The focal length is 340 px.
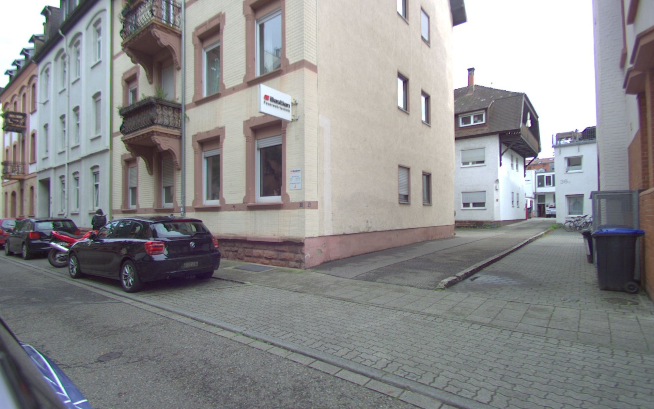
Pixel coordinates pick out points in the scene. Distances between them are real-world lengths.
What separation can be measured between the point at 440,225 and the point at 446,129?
4659 millimetres

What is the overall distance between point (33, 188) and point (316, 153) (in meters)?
24.6

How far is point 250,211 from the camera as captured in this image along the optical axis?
363 inches

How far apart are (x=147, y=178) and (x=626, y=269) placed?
552 inches

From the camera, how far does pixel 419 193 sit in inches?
533

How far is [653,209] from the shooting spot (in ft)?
17.7

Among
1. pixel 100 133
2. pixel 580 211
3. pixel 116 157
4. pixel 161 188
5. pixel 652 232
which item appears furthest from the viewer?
pixel 580 211

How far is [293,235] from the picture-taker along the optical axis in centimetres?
825

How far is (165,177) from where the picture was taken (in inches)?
495

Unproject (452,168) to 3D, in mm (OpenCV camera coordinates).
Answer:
(6514, -1706, 16966)

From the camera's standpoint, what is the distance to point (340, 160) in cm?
924

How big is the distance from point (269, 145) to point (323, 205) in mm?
2216

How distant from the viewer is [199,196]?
1096cm

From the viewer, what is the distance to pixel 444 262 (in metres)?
8.59

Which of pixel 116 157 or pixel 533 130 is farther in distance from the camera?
pixel 533 130

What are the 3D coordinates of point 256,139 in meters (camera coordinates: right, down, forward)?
(-1.81, -1.73, 9.46)

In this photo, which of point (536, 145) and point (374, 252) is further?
point (536, 145)

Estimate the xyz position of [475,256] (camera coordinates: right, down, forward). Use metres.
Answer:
(4.31, 1.45, 9.57)

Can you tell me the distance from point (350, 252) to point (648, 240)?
19.9 feet

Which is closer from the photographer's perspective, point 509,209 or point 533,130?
point 509,209

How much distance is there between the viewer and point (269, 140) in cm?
914

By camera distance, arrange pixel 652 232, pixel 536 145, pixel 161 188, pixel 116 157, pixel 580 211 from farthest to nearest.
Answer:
pixel 536 145, pixel 580 211, pixel 116 157, pixel 161 188, pixel 652 232

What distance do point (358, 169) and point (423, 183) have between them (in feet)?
16.4
